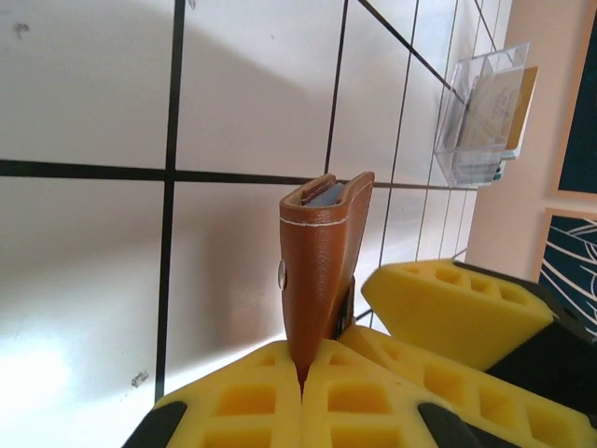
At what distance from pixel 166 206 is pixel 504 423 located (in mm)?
112

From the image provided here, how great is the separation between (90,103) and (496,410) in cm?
13.1

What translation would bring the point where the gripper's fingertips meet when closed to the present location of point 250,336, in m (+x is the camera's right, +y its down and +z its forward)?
(-0.023, 0.017, 0.079)

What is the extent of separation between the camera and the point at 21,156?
8.7cm

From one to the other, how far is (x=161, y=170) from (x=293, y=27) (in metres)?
0.088

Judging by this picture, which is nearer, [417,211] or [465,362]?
[465,362]

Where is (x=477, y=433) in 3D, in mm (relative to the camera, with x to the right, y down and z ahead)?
(40, 46, 81)

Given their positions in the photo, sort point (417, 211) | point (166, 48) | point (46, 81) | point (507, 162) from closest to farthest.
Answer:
point (46, 81) < point (166, 48) < point (417, 211) < point (507, 162)

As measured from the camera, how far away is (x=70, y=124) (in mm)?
94

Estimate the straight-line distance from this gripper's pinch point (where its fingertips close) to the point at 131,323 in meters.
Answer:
0.060

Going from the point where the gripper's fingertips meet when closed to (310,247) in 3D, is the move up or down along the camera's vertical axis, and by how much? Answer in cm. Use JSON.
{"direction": "up", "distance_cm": 3.0}

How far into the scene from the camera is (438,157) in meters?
0.367

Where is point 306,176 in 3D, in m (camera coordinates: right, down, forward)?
(0.005, -0.025, 0.186)

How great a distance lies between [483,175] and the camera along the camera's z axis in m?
0.377

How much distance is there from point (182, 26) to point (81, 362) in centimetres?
10.6

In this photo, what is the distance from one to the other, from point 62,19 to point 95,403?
10.8 cm

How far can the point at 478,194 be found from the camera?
65.2 centimetres

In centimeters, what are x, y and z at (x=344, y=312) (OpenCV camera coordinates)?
(1.4, 2.5, 10.6)

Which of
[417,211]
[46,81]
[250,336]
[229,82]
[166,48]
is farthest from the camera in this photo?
[417,211]

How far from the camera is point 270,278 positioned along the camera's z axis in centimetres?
17.7

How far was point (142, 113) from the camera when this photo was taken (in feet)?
0.358

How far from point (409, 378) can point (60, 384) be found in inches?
3.81

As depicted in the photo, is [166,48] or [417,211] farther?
[417,211]

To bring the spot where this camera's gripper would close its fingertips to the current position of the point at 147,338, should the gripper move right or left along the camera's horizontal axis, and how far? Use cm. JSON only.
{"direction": "left", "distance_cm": 5.2}

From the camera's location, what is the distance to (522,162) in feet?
2.035

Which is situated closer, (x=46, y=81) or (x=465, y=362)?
(x=46, y=81)

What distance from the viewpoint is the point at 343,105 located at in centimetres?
20.4
